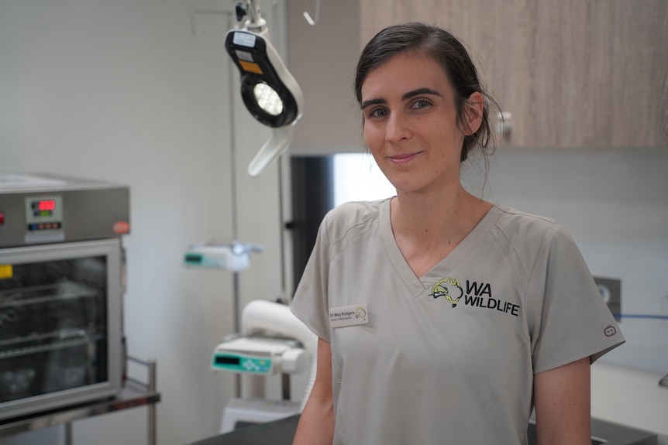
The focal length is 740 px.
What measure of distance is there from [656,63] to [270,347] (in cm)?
133

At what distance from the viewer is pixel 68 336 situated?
7.33 feet

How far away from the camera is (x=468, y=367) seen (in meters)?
1.09

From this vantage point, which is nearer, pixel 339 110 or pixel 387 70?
pixel 387 70

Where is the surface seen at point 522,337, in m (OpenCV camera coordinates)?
(0.28, 0.17, 1.10)

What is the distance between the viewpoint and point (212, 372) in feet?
10.4

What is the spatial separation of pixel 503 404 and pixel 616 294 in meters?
1.10

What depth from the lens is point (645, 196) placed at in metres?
1.97

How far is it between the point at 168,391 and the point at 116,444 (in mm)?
287

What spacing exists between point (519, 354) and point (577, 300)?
0.11 m

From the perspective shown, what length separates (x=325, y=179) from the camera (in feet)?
10.3

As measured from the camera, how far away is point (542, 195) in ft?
7.28

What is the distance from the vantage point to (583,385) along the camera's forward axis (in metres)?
1.07

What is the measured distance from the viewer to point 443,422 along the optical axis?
1107 millimetres

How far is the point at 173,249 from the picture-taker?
3.04 metres

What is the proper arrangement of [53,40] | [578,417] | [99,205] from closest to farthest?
[578,417]
[99,205]
[53,40]

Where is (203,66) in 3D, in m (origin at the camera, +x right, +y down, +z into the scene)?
(-0.54, -0.64, 3.06)

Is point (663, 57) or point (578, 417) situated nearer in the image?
point (578, 417)

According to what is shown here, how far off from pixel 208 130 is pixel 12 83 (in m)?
0.79

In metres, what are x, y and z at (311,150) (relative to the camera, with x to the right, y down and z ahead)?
(-0.09, -0.29, 3.01)

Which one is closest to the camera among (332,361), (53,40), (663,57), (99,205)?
(332,361)

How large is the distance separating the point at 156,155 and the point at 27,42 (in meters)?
0.62

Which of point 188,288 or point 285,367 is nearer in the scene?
point 285,367
